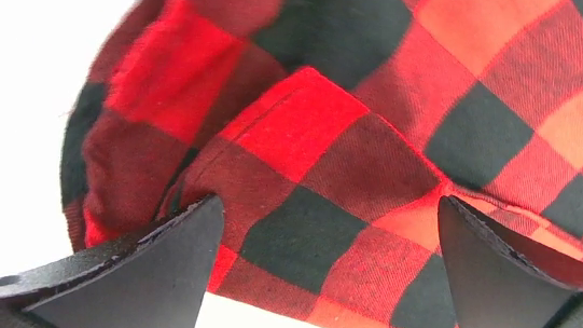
The flannel at (346, 58) closer than 10 centimetres to the fingertips?
yes
